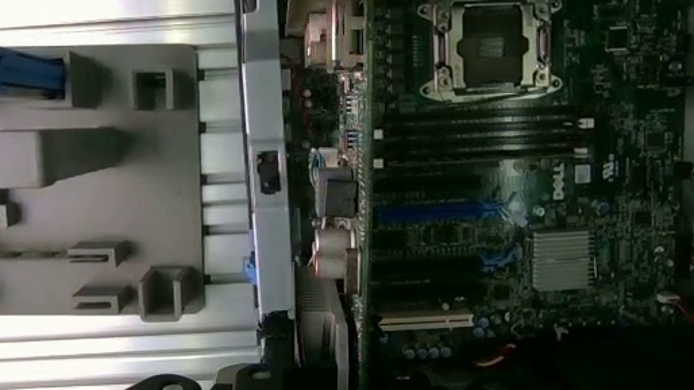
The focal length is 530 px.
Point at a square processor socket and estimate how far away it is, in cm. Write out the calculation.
Location: (492, 37)
Edge pixels: (434, 50), (550, 44)
Size in the image = √((550 - 434)² + (50 - 44)²) = 116 px
True size ≈ 8.3 cm
Depth = focal length · true size / size in the image = 530 · 8.3 / 116 = 37.9 cm
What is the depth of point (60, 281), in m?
0.414
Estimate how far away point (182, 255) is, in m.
0.415
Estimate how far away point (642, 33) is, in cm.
38.0
